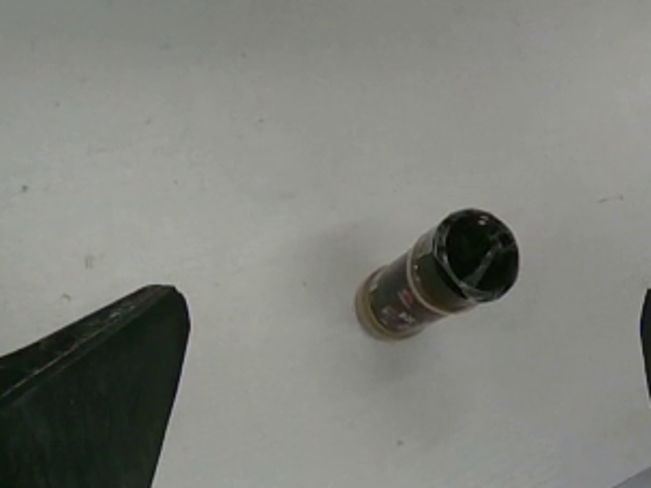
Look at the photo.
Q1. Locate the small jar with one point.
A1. (x=440, y=272)

